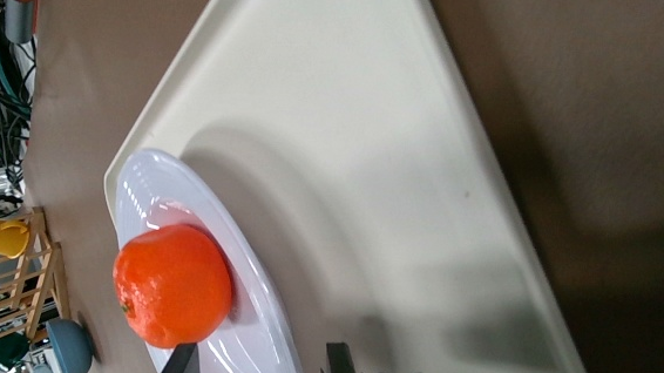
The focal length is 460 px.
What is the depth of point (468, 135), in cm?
12.8
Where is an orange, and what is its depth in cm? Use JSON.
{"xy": [173, 279], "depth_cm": 24.5}
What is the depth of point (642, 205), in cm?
10.6
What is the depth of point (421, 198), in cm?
15.2
